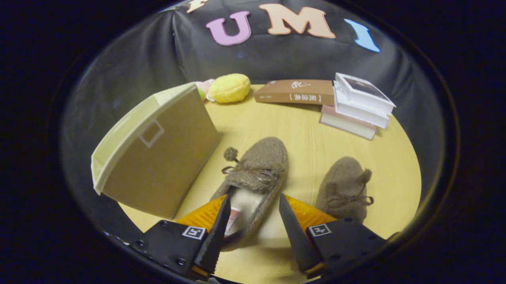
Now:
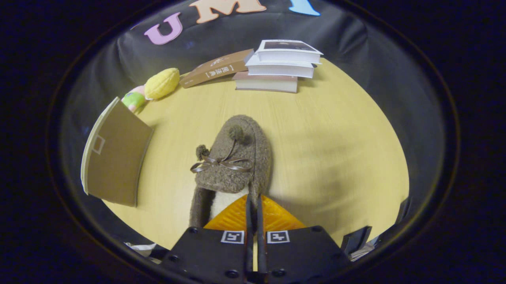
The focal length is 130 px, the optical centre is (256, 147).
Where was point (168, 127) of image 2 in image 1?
[238, 140]
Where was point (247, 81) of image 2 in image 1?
[333, 118]
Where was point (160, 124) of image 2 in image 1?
[228, 134]
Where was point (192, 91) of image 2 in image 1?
[267, 108]
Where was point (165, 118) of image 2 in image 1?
[235, 129]
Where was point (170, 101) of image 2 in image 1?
[238, 111]
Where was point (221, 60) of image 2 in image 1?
[302, 85]
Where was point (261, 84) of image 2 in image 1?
[346, 125]
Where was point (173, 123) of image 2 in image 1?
[247, 138]
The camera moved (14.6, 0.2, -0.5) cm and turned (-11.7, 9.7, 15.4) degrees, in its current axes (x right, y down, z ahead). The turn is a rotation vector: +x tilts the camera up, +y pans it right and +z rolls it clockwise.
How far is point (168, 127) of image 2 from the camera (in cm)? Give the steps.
Match in image 1: (238, 140)
Lens distortion: too large to triangulate
Estimated depth ≈ 30.5 cm
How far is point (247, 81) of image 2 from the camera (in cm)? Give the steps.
Match in image 1: (333, 118)
Lens distortion: too large to triangulate
Estimated depth ≈ 30.1 cm
